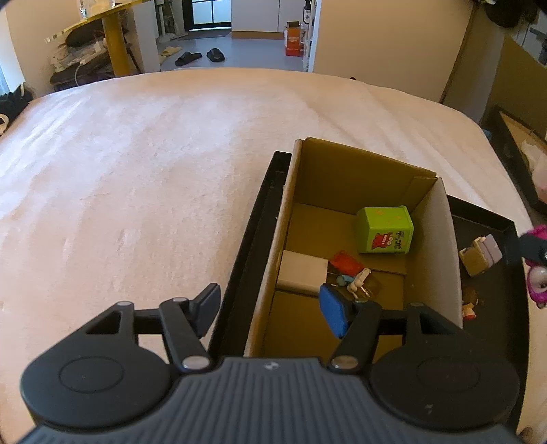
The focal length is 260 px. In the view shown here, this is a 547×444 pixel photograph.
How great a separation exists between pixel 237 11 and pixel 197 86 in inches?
92.34

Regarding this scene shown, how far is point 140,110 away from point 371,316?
0.568 metres

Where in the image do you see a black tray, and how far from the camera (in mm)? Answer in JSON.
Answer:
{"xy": [253, 218], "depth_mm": 276}

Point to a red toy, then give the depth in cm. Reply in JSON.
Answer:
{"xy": [345, 263], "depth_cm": 24.1}

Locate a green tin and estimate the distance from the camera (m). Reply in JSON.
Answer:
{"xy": [384, 230], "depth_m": 0.230}

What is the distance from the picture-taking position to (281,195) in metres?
0.313

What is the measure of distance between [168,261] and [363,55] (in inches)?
62.61

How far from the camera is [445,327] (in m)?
0.069

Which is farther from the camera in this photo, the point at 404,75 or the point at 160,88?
the point at 404,75

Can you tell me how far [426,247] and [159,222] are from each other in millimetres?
304

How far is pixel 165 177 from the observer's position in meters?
0.338

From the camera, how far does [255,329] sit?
0.462ft

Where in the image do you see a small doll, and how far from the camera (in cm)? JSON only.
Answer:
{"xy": [470, 305], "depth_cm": 22.0}

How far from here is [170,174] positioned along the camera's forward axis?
0.341 meters

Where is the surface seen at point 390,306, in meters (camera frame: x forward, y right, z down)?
(0.238, 0.127, 0.084)

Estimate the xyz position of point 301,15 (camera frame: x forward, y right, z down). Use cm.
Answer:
(186.3, 30.8, -209.9)

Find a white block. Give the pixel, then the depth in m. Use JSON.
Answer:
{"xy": [303, 271], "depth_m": 0.236}

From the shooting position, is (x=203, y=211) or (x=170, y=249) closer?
(x=170, y=249)

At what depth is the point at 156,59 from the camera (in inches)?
57.79

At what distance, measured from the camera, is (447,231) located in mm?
189

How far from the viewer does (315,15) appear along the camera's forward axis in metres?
1.135

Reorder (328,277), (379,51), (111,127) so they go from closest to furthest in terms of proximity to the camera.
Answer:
1. (328,277)
2. (111,127)
3. (379,51)

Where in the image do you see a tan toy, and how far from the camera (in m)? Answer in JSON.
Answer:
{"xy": [475, 261], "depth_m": 0.249}
